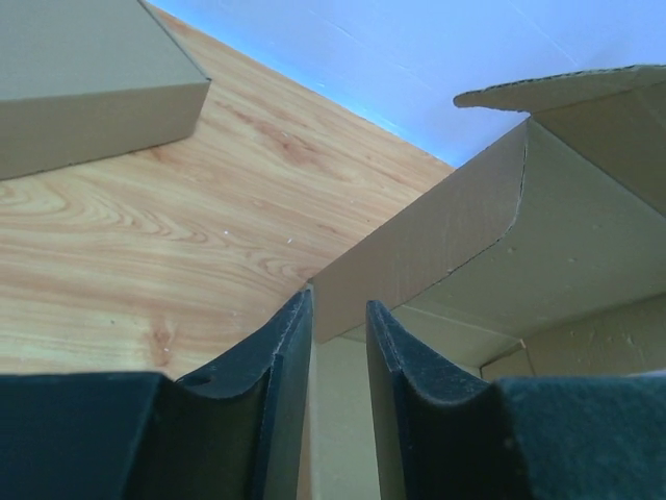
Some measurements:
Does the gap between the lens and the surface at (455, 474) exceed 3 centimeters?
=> yep
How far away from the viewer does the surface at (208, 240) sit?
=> 34.1 centimeters
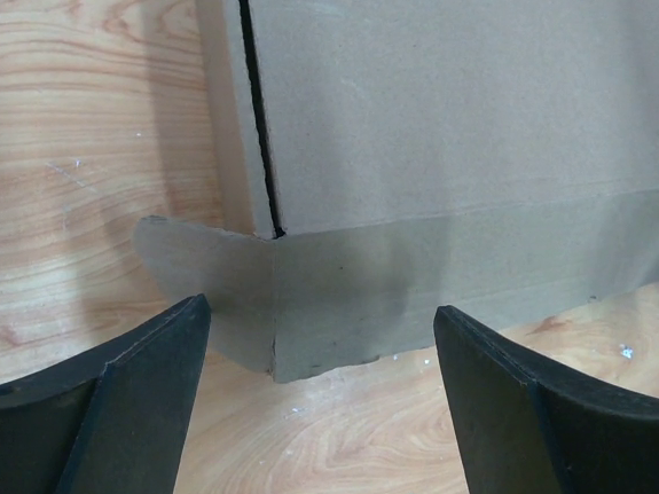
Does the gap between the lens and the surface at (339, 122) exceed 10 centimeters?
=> yep
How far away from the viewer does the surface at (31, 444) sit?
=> 6.0 centimeters
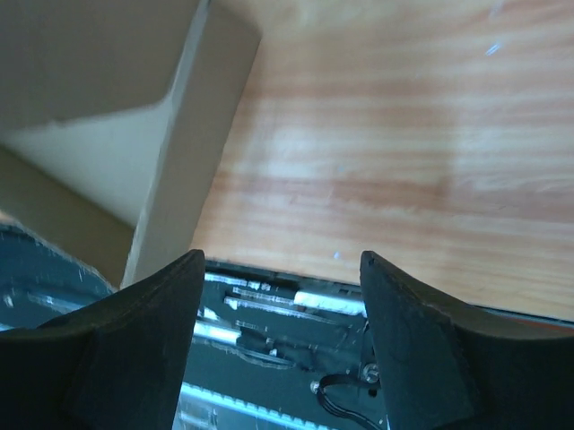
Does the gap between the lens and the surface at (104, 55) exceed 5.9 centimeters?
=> yep
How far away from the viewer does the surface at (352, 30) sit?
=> 19.5 centimeters
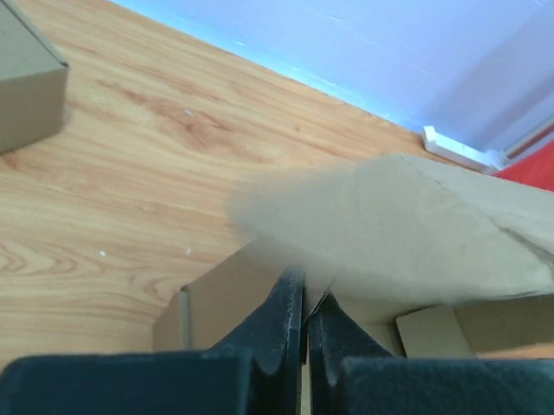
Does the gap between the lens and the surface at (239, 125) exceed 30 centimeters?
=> yep
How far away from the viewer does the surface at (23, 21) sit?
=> 30.9 centimeters
